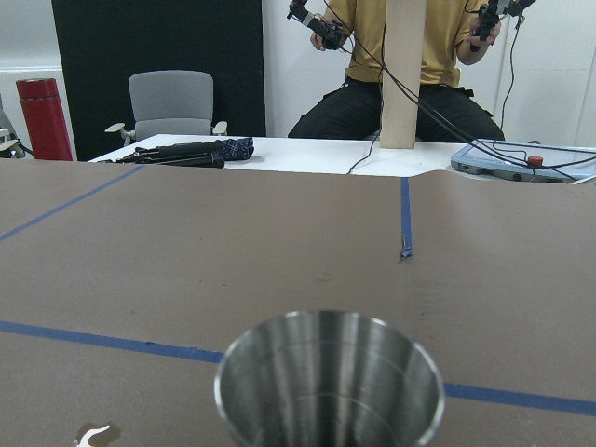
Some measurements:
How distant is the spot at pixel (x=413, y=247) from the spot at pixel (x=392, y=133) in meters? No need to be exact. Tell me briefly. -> Around 0.82 meters, point to point.
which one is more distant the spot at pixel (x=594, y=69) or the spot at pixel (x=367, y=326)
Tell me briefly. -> The spot at pixel (x=594, y=69) is farther.
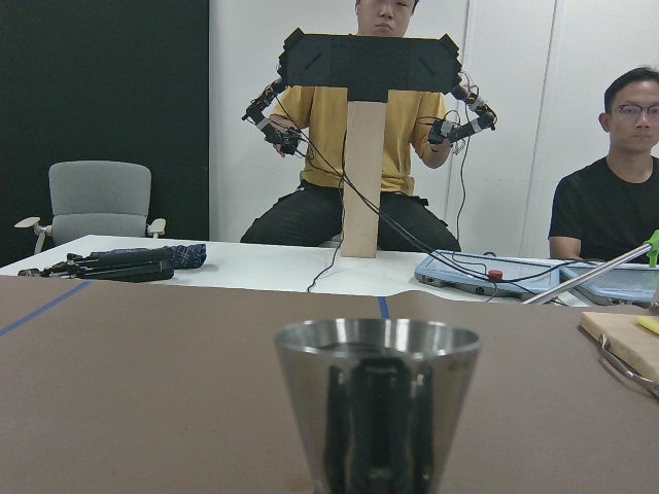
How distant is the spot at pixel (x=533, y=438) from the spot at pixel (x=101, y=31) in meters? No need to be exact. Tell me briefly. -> Around 2.46 meters, point to point.
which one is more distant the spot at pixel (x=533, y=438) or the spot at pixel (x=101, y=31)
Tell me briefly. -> The spot at pixel (x=101, y=31) is farther.
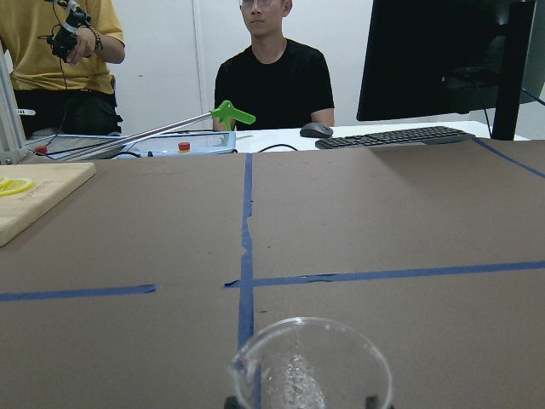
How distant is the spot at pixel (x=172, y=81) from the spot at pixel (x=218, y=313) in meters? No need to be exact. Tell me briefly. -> Around 2.40 meters, point to point.
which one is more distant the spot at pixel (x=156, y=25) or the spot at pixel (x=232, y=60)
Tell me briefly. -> The spot at pixel (x=156, y=25) is farther.
